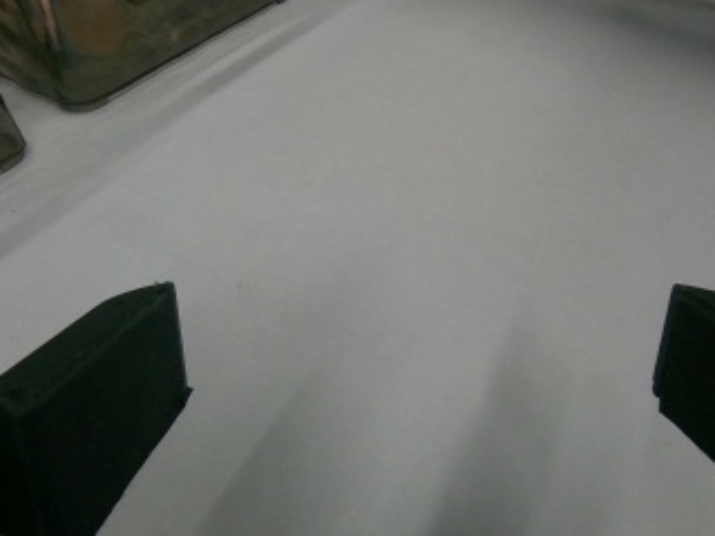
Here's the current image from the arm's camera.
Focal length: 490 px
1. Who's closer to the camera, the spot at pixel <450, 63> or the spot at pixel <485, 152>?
The spot at pixel <485, 152>
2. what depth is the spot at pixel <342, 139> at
Approx. 0.199 m
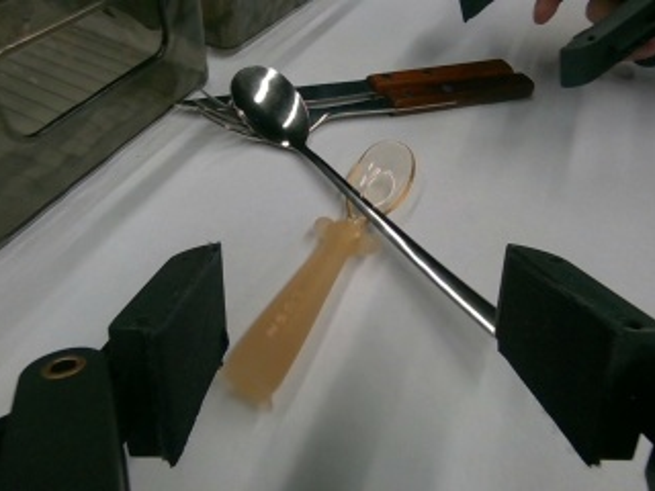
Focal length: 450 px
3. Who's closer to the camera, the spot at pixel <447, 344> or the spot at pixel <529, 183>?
The spot at pixel <447, 344>
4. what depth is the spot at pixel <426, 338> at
Approx. 0.162 m
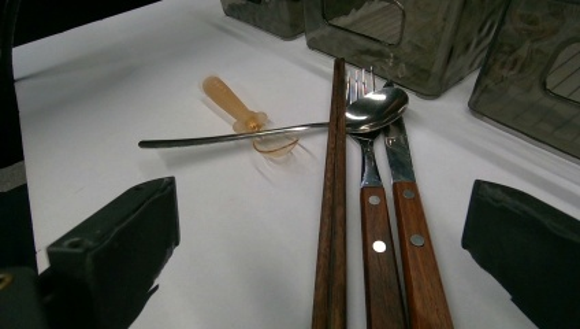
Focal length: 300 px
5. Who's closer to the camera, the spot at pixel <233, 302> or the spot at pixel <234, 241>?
The spot at pixel <233, 302>
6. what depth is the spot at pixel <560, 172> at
Approx. 0.162 m
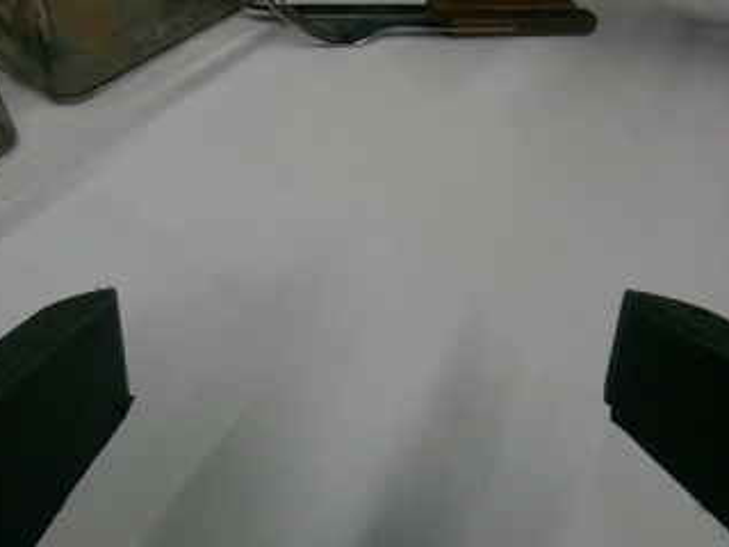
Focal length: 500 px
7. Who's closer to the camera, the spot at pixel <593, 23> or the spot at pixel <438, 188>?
The spot at pixel <438, 188>
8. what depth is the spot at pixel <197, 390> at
Approx. 0.127 m
